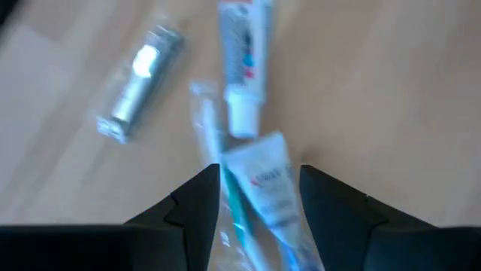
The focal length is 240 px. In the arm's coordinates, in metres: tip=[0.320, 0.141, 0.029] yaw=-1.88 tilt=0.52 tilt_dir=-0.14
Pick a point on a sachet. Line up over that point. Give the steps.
Sachet: pixel (264, 184)
Where the gripper would land: (262, 175)
Gap right in the image ≈ 0.001 m
Gap up in the image ≈ -0.005 m
Image right, in the arm's axes = (cos(yaw), sin(yaw)) = (cos(-1.88), sin(-1.88)) = (-0.304, -0.953)
Image up, in the arm's axes = (-sin(yaw), cos(yaw)) = (0.953, -0.304)
Move = gap right * image right + gap up * image up = 0.001 * (-0.304, -0.953) + (-0.005) * (0.953, -0.304) = (-0.005, 0.001) m
New position = tip + move = (0.320, 0.141) + (-0.005, 0.001) = (0.315, 0.142) m
Length of the move = sqrt((-0.005)^2 + 0.001^2) = 0.005 m
Already lined up (within 0.02 m)? 0.005 < 0.02, so yes
